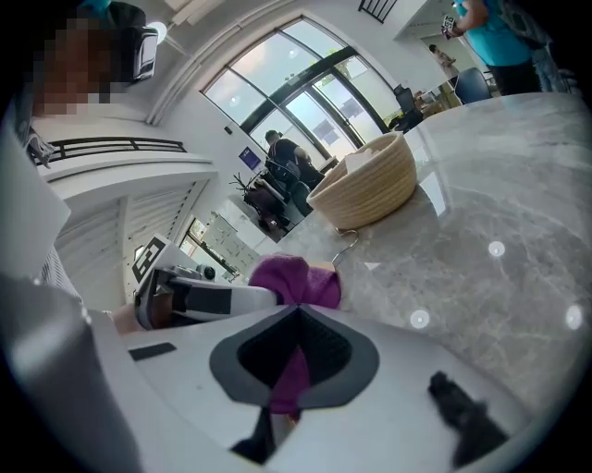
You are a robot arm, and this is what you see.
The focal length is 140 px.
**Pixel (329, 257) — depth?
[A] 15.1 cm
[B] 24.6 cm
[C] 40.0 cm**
B

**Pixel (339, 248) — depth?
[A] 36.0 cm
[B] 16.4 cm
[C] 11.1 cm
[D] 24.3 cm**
D

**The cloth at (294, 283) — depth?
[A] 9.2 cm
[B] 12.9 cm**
B

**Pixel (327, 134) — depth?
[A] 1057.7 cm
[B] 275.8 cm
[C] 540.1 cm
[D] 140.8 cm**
B

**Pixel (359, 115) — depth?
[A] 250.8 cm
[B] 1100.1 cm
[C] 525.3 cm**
A

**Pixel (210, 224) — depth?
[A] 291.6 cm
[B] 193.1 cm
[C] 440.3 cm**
A

